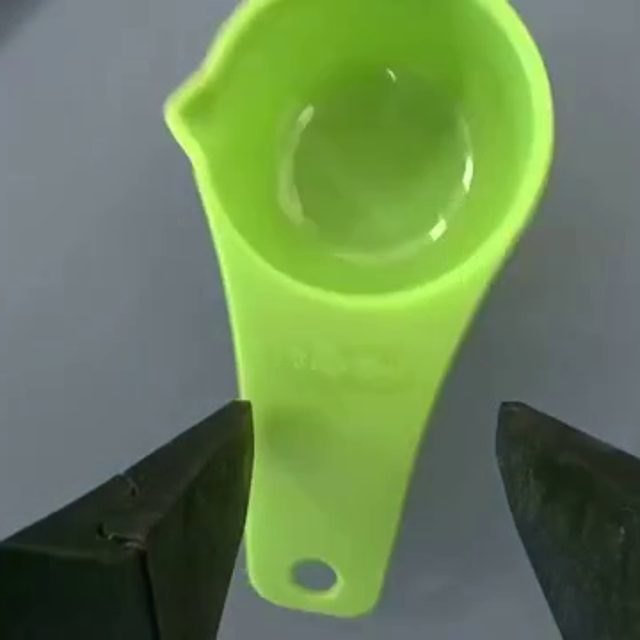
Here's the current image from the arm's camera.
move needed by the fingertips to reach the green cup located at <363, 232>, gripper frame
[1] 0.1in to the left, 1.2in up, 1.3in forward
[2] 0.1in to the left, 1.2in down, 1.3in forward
[1]
